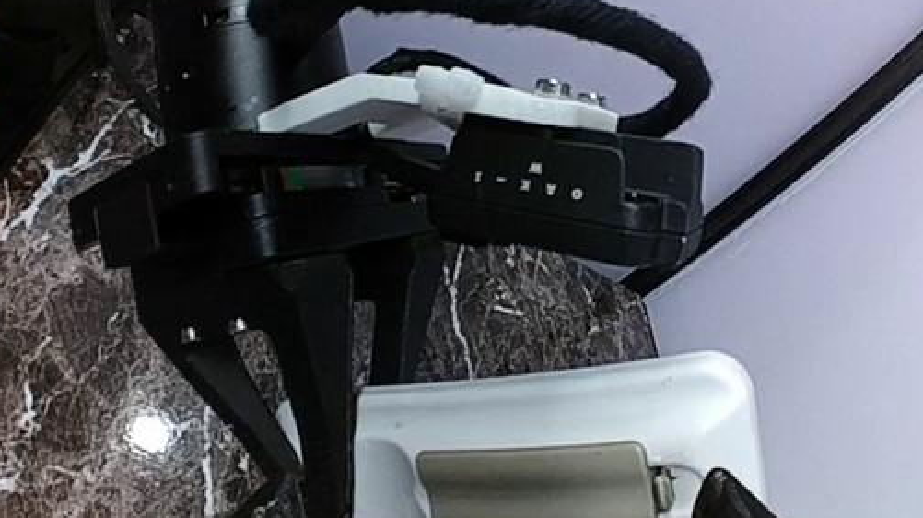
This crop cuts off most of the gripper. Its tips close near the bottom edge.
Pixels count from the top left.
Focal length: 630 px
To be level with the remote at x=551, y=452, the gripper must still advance 2.7 centimetres.
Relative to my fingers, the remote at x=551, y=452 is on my right.
